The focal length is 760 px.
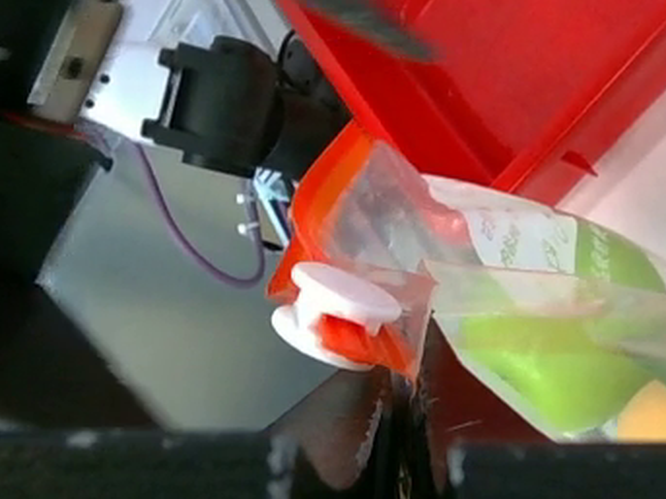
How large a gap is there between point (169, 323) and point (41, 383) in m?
0.560

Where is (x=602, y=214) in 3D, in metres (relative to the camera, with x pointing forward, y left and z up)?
(0.411, -0.150, 0.020)

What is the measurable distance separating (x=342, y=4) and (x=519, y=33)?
1.162ft

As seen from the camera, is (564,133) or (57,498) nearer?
(57,498)

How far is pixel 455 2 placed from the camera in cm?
50.2

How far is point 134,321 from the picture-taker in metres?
0.758

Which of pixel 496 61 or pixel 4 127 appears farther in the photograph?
pixel 496 61

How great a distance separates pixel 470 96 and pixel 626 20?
110 mm

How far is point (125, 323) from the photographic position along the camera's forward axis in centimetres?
77.3

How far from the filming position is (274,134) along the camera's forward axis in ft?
1.734

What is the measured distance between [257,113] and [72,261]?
44.1 cm

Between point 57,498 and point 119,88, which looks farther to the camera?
point 119,88

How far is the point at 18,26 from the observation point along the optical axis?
18.8cm

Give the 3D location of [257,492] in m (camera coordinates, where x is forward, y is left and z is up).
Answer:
(0.039, 0.004, -0.012)

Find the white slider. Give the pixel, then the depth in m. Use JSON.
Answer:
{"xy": [342, 309], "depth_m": 0.144}

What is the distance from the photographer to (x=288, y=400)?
23.06 inches

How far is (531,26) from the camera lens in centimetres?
45.6

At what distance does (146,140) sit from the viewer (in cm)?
50.4
